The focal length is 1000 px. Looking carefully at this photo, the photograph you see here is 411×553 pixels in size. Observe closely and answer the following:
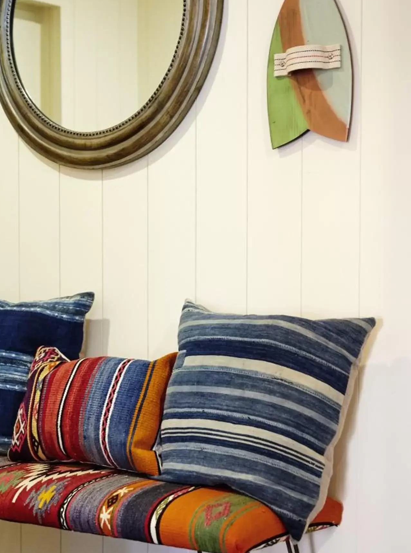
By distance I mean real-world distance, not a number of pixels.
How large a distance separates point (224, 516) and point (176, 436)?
1.11ft

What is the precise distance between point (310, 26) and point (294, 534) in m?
1.25

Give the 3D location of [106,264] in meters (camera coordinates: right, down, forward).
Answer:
(-0.29, -0.03, 2.96)

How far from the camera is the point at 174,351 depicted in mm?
2777

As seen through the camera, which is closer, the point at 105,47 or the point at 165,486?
the point at 165,486

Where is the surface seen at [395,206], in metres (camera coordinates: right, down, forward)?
(0.46, -0.17, 2.45)

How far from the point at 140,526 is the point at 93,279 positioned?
100 centimetres

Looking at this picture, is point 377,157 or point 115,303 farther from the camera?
point 115,303

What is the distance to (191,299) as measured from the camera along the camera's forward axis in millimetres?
2769

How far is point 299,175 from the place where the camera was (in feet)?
8.55

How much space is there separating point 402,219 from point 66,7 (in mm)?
1259

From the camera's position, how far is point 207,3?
2.71 m

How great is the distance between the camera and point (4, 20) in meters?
3.10

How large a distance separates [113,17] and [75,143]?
381 mm

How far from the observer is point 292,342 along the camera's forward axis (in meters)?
2.36

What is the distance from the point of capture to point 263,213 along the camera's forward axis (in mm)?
2666

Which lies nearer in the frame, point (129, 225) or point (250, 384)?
point (250, 384)

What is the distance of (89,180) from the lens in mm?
2998

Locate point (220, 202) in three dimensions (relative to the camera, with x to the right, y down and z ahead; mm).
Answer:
(42, -203, 2738)

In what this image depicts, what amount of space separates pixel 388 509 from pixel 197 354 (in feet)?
1.96

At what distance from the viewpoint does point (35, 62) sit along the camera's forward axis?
10.0 ft
